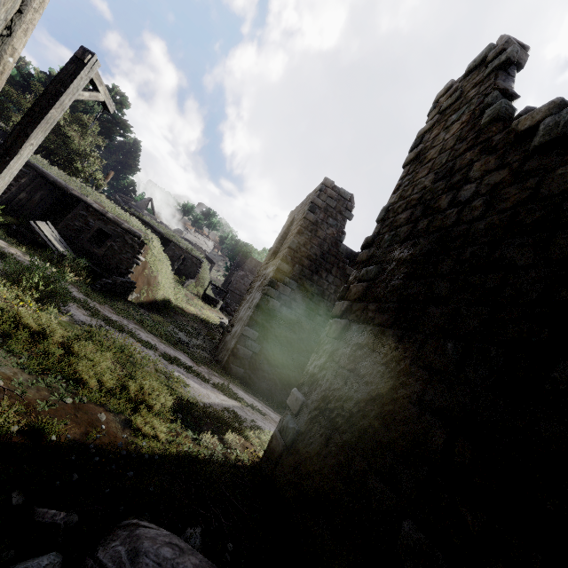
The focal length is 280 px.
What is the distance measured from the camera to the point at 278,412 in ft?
36.1

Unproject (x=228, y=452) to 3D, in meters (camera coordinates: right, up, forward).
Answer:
(-1.08, -3.29, 5.55)

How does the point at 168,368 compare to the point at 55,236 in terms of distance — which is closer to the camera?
the point at 168,368

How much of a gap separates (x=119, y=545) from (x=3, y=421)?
1.76 metres

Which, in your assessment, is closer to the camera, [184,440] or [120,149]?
[184,440]

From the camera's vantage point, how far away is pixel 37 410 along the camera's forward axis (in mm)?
3369

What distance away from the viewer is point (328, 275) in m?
14.0

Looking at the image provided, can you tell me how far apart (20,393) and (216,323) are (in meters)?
19.1

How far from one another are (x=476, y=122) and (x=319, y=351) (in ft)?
16.7

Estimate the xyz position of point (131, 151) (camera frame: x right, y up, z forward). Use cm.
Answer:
(-3102, 2704, 5788)

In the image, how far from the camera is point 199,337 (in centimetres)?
1688

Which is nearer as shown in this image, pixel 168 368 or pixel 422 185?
pixel 422 185

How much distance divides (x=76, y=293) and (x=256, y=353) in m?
7.18

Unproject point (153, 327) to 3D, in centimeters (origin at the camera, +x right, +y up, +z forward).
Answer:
(-490, -166, 1070)

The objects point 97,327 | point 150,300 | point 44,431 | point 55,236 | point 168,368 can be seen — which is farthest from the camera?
point 150,300

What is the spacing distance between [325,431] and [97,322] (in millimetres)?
6235

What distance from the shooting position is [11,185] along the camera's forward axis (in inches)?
524

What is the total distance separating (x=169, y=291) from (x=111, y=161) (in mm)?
51696

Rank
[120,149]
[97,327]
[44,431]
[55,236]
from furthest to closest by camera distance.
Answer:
[120,149] → [55,236] → [97,327] → [44,431]

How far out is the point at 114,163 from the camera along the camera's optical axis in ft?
187

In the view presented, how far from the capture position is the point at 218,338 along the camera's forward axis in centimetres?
1930

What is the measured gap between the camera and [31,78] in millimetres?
29109

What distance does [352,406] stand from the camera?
3990 millimetres
